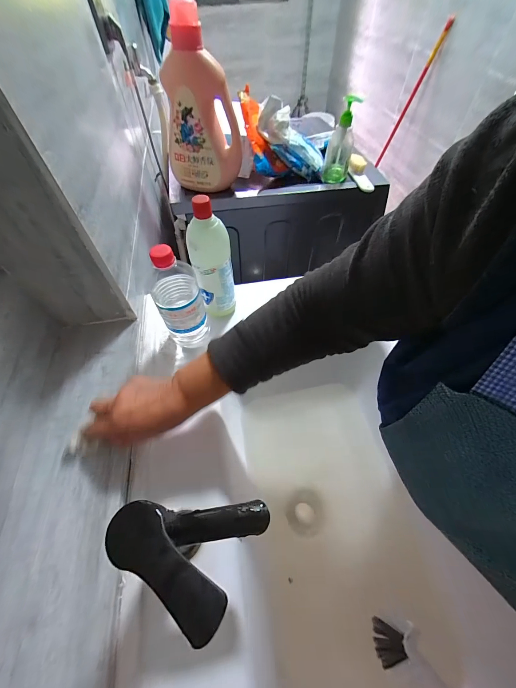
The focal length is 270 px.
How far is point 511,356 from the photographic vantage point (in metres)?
0.15

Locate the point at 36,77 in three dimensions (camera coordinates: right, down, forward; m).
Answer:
(-0.224, -0.270, 0.274)

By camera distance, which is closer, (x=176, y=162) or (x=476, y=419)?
(x=476, y=419)

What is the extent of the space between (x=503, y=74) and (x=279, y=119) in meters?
1.23

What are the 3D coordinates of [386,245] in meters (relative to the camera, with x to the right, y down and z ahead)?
(0.106, -0.081, 0.223)

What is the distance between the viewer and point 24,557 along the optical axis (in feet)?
0.92

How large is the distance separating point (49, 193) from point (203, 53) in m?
0.43

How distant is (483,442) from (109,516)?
1.174 ft

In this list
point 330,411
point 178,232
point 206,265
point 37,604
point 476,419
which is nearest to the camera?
point 476,419

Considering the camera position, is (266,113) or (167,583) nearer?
(167,583)

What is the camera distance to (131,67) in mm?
627

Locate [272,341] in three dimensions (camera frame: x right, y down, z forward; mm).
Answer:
(17, -3, 310)

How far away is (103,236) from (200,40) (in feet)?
1.36

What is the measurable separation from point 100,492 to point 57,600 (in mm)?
93

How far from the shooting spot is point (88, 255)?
1.174 feet

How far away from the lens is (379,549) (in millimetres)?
396

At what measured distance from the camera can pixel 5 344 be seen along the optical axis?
0.34 meters

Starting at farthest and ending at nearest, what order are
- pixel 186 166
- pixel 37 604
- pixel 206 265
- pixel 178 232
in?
1. pixel 178 232
2. pixel 186 166
3. pixel 206 265
4. pixel 37 604

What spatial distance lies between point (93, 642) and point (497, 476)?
37.2cm

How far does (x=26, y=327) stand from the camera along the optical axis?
15.02 inches

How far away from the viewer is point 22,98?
0.25 metres

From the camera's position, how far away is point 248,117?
646 millimetres

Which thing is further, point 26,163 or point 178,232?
point 178,232
